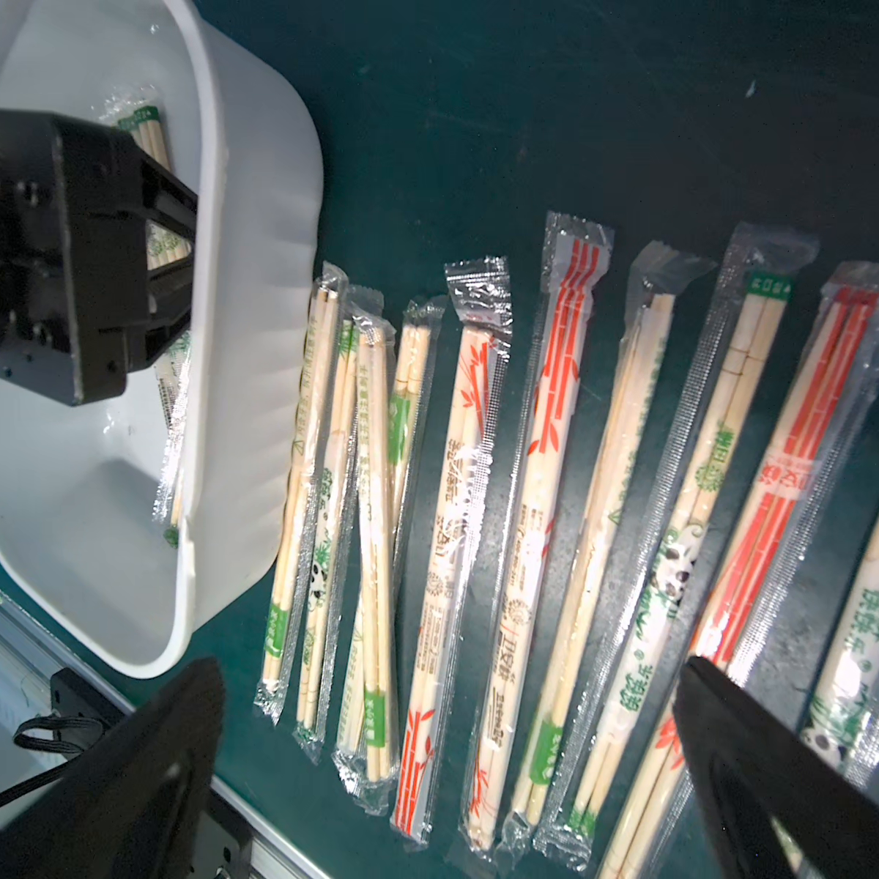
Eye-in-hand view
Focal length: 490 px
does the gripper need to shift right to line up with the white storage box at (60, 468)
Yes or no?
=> no
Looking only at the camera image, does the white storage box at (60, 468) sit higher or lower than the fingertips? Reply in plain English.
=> The white storage box at (60, 468) is higher in the camera image.
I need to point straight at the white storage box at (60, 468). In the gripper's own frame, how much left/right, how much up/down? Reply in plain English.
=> The gripper should go 0.206m left and 0.054m down.
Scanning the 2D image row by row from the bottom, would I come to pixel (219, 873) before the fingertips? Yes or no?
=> Yes.
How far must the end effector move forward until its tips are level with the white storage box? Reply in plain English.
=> Still 0.164m.
